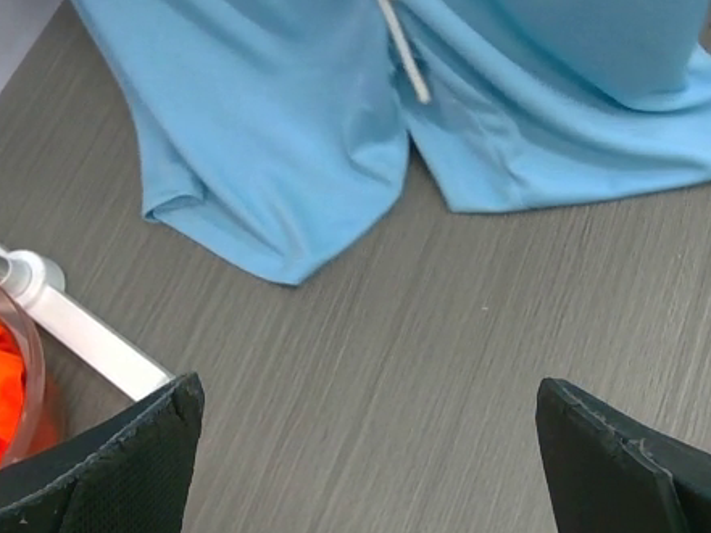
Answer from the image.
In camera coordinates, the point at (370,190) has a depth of 51.5cm.
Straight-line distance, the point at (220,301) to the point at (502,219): 23.0cm.
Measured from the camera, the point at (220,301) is 50.8cm away.
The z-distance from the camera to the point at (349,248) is 50.2cm.
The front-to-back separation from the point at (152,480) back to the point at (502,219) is 36.7cm.
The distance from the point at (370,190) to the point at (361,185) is 0.9cm.
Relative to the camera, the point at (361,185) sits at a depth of 52.0cm.
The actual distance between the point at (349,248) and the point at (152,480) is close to 39.1cm.
